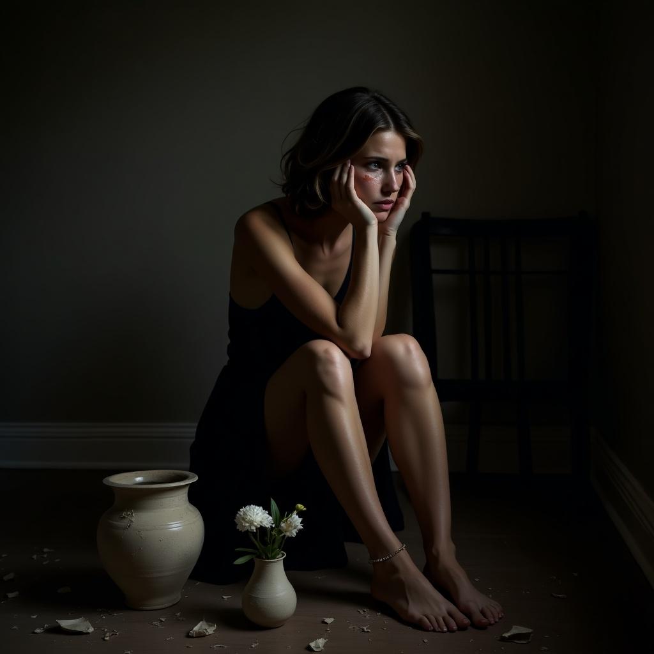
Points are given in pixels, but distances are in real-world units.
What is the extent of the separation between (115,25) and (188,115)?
43 cm

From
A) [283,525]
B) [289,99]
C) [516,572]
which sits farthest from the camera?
[289,99]

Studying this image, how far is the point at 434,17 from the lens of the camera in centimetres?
269

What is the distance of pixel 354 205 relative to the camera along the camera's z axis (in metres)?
1.73

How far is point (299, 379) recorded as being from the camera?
158 cm

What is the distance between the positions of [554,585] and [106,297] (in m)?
1.93

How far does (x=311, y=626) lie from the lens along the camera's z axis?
143 centimetres

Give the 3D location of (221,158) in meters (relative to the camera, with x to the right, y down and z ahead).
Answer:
(-0.40, -0.64, 2.78)

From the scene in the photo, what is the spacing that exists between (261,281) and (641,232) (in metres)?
1.02

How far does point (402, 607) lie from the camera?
1437 millimetres

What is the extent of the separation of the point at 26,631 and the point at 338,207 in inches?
43.9

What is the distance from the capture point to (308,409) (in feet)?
5.11

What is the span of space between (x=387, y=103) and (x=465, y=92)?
3.44 feet

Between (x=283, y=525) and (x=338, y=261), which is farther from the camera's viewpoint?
(x=338, y=261)

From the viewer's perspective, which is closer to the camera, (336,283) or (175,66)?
(336,283)

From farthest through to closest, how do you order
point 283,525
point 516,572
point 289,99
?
point 289,99 > point 516,572 > point 283,525

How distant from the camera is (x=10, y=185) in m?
2.84

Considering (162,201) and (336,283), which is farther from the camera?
(162,201)

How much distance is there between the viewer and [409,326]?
276cm

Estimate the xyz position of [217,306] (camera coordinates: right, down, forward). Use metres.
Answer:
(-0.42, -0.08, 2.81)

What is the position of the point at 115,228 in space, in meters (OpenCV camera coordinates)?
(-0.81, -0.38, 2.82)

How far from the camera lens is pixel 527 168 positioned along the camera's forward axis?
8.87ft

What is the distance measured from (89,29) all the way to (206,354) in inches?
51.3
